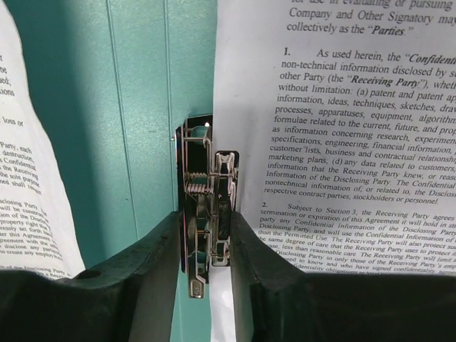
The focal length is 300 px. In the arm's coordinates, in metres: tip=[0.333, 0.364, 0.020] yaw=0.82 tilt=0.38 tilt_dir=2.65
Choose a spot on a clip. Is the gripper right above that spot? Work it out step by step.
Clip: pixel (204, 177)
Where the gripper would land: (205, 220)
Offset right in the image ~ 0.001 m
Offset up in the image ~ 0.025 m
Image right, in the arm's axes = (cos(yaw), sin(yaw)) = (cos(0.82), sin(0.82)) = (0.682, 0.731)
Image up, in the arm's axes = (-sin(yaw), cos(yaw)) = (-0.731, 0.682)
Move = offset right * image right + offset up * image up = 0.001 * (0.682, 0.731) + 0.025 * (-0.731, 0.682) = (-0.018, 0.018) m
Target = tip + move = (0.333, 0.364) + (-0.018, 0.018) = (0.315, 0.382) m
Length of the move = sqrt((-0.018)**2 + 0.018**2) = 0.025 m
Lined up (within 0.02 m)? 0.025 >= 0.02, so no
